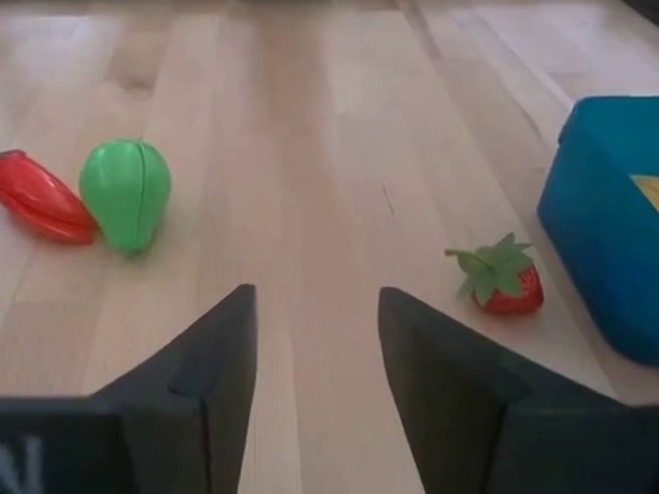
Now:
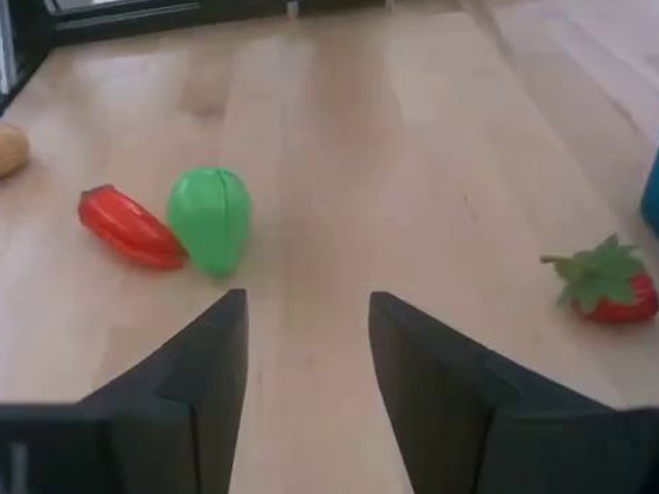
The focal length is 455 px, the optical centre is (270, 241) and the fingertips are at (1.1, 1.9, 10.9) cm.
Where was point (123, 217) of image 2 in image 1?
[33, 186]
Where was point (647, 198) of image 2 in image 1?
[543, 200]
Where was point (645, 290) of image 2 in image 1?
[532, 284]
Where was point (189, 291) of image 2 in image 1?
[99, 269]
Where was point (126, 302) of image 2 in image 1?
[29, 277]
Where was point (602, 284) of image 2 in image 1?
[497, 278]
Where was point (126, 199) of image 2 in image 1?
[38, 167]
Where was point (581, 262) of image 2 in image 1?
[481, 256]
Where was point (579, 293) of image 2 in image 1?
[476, 285]
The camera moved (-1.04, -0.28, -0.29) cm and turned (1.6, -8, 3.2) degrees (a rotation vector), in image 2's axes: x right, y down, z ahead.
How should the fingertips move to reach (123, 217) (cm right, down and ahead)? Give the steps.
In image 1: (33, 186)
Lens distortion: small, but the point shifts too little to triangulate reliably
Estimated depth ≈ 27.9 cm
Right of the camera = (x - centre x) * depth / focal length = (123 - 270) * 27.9 / 455 = -9.0 cm
Down from the camera = (y - centre y) * depth / focal length = (217 - 241) * 27.9 / 455 = -1.5 cm
From the fingertips = (right, down, depth) - fingertips = (-9.0, -1.5, 27.9) - (1.1, 1.9, 10.9) = (-10.1, -3.4, 17.0) cm
Between the fingers? no
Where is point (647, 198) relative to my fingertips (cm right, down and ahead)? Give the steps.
In image 1: (543, 200)
Lens distortion: small, but the point shifts too little to triangulate reliably
Estimated depth ≈ 24.1 cm
Right of the camera ≈ 20.3 cm
Down from the camera ≈ -2.3 cm
From the fingertips = (right, down, depth) - fingertips = (20.3, -2.3, 24.1) - (1.1, 1.9, 10.9) = (19.2, -4.2, 13.2) cm
Between the fingers? no
